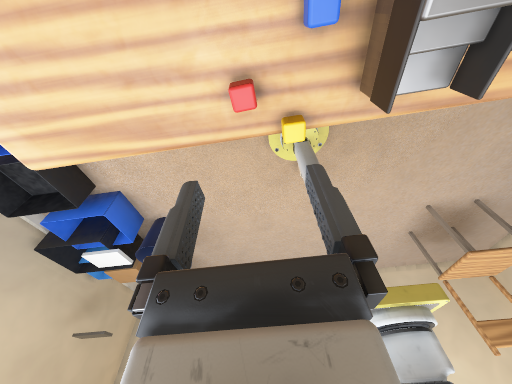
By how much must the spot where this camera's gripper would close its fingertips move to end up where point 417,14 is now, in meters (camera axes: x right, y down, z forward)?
(0.172, -0.180, 0.076)

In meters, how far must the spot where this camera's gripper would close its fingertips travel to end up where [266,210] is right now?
1.588

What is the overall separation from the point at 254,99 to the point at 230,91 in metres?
0.040

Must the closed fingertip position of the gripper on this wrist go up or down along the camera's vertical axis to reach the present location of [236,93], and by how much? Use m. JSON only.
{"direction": "up", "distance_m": 0.152}

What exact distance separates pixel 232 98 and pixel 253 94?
35mm

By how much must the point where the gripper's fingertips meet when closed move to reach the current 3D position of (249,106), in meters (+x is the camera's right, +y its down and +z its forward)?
(-0.009, -0.137, 0.201)

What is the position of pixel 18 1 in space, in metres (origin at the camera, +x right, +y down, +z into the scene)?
(-0.316, -0.253, 0.262)

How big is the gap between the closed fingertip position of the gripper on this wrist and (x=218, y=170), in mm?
1298

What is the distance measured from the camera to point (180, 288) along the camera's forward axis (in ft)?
0.217

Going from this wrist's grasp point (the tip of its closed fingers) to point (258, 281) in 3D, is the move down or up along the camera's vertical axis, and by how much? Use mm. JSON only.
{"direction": "down", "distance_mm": 36}

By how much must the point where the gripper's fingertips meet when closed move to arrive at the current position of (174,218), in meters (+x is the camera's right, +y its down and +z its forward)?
(-0.041, 0.020, -0.027)

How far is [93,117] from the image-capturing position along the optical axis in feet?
1.212

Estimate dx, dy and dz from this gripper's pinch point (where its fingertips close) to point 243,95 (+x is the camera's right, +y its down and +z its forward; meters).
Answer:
(-0.018, -0.150, 0.188)

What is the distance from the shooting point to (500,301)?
7.030 feet

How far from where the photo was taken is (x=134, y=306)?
0.072 m

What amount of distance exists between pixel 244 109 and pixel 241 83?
1.53 inches

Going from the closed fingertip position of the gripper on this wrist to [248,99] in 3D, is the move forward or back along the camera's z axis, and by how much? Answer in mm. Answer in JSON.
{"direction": "forward", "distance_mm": 193}

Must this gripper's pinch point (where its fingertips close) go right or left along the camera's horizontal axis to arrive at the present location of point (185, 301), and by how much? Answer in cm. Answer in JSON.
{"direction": "left", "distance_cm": 2.0}

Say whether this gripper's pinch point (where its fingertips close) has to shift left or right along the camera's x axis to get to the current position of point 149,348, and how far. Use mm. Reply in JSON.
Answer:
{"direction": "left", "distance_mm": 27}

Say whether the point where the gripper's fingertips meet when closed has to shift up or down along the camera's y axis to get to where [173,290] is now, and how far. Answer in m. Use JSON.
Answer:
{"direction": "down", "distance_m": 0.039}
